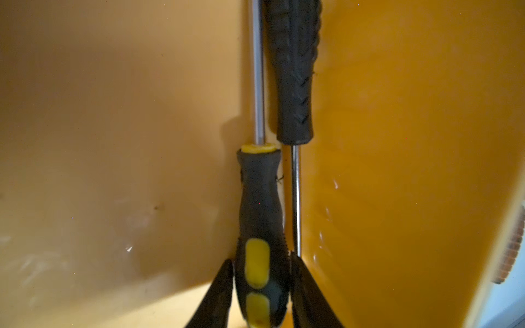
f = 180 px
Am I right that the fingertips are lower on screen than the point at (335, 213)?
yes
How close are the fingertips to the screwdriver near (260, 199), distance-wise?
44 millimetres
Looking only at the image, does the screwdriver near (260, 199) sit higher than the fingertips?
yes
